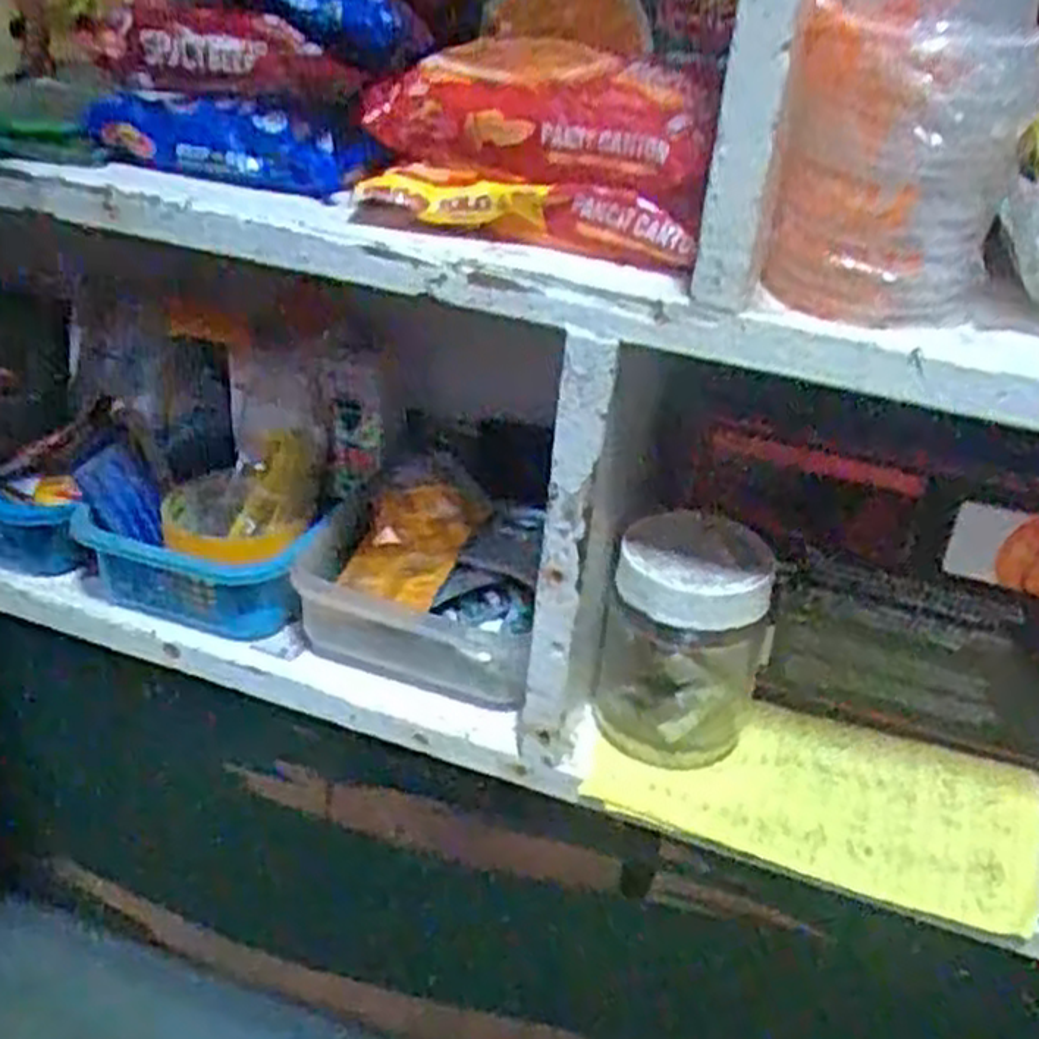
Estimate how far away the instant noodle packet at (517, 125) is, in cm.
43.6
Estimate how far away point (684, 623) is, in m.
0.483
